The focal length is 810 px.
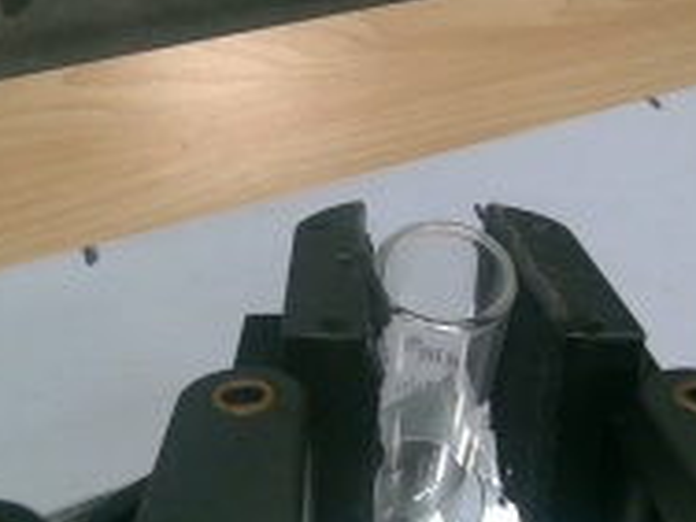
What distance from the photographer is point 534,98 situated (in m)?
0.316

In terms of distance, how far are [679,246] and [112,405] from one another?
173 mm

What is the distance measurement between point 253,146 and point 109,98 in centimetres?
5.8

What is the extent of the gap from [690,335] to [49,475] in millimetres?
175

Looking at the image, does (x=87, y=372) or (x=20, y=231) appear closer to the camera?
(x=87, y=372)

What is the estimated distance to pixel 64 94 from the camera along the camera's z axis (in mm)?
293

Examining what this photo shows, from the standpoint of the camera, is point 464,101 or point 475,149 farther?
point 464,101

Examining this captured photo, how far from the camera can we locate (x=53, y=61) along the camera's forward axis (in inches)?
49.79

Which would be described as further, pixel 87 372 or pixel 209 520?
pixel 87 372

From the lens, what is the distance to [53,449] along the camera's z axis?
19.1 centimetres

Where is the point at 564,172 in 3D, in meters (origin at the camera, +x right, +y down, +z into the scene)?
(0.071, -0.029, 0.264)

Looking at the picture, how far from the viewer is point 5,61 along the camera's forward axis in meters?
1.255

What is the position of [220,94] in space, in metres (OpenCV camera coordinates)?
(-0.048, -0.062, 0.301)

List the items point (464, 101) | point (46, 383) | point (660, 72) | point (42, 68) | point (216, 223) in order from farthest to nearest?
1. point (42, 68)
2. point (660, 72)
3. point (464, 101)
4. point (216, 223)
5. point (46, 383)

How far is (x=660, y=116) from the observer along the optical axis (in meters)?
0.285

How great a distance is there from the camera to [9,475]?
0.186 m

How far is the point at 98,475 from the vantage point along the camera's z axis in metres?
0.188

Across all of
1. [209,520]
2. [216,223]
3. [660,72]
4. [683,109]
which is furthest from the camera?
[660,72]

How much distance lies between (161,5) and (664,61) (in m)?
1.182

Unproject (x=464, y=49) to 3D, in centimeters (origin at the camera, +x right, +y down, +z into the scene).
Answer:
(4.8, -8.7, 33.0)

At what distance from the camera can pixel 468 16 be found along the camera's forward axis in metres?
0.344

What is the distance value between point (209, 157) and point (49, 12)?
120.9cm
